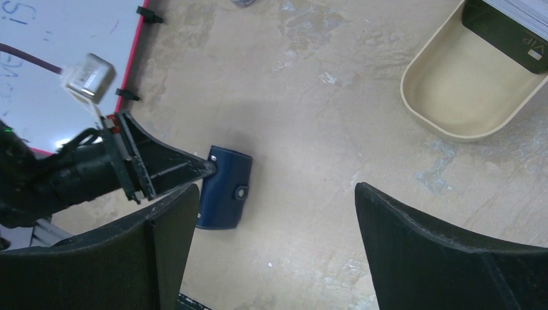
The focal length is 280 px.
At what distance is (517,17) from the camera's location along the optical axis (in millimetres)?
230

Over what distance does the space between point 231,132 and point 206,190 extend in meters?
0.103

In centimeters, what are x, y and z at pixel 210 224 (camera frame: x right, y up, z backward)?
(-9.1, -8.6, -37.3)

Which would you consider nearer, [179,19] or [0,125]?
[0,125]

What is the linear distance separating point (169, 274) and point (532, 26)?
314 millimetres

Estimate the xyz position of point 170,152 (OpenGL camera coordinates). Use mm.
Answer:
(-123, 9, -318)

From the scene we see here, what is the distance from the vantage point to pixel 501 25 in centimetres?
24.9

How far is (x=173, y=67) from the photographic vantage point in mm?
501

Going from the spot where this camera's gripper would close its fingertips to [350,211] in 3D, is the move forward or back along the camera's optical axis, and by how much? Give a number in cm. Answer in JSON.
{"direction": "forward", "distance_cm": 18.8}

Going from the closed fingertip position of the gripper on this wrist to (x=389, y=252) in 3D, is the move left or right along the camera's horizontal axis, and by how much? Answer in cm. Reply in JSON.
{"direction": "right", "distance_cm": 4.2}

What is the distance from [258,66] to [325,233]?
257 millimetres

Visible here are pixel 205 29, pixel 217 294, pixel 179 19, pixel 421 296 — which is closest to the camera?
pixel 421 296

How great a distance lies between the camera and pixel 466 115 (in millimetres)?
291

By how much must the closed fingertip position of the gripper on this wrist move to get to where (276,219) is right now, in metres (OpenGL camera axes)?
(-0.003, -0.066, -0.232)

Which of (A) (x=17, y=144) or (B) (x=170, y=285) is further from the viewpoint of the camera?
(A) (x=17, y=144)

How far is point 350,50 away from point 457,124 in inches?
6.08

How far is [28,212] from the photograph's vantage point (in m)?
0.262

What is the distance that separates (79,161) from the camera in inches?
10.79

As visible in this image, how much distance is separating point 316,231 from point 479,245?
296 millimetres

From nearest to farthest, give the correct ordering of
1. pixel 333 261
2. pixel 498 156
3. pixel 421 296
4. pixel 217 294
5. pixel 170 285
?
pixel 421 296
pixel 170 285
pixel 498 156
pixel 333 261
pixel 217 294

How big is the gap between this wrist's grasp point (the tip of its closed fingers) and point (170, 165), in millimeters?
208

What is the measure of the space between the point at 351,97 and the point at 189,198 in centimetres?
27.1

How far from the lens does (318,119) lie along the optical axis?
36.6 cm

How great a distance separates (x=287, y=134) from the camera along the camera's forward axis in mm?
384

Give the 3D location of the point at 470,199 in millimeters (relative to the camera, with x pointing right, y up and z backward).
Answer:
(195, -41, -283)

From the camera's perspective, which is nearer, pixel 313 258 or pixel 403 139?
pixel 403 139

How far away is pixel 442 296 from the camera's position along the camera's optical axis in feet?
0.229
